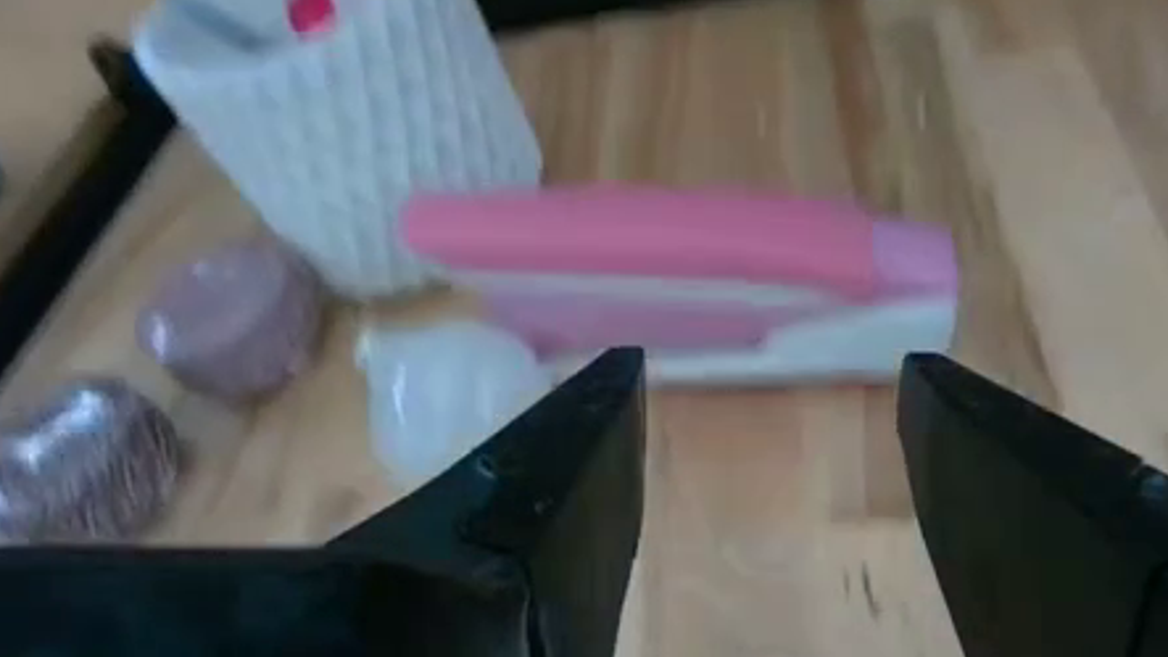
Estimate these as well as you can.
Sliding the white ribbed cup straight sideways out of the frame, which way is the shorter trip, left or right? left
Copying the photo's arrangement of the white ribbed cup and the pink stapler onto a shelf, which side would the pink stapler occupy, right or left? right
